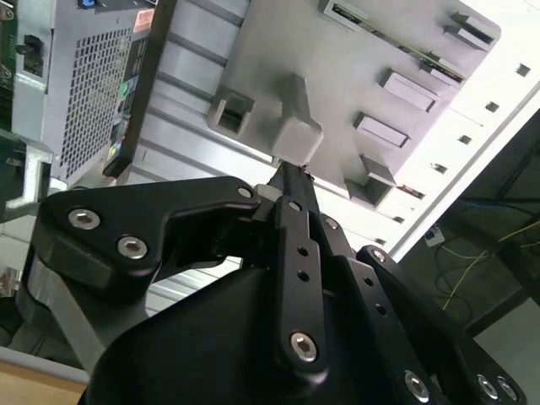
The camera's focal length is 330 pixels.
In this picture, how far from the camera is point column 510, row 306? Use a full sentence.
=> The camera sees point column 510, row 306 at a depth of 160.4 centimeters.
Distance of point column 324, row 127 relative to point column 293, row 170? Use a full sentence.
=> Going straight from point column 293, row 170 to point column 324, row 127 covers 20.6 centimeters.
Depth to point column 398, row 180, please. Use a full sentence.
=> Point column 398, row 180 appears at a camera distance of 39.0 centimeters.
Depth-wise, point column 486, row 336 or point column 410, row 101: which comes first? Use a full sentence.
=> Measured from the camera, the closer of point column 486, row 336 and point column 410, row 101 is point column 410, row 101.
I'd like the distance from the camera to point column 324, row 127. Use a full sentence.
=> The distance from the camera to point column 324, row 127 is 35.1 centimeters.
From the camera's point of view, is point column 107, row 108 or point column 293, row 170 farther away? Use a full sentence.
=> As for point column 293, row 170 and point column 107, row 108, the farther away is point column 107, row 108.
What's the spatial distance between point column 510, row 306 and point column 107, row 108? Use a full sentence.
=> The direct distance between point column 510, row 306 and point column 107, row 108 works out to 195.4 centimeters.
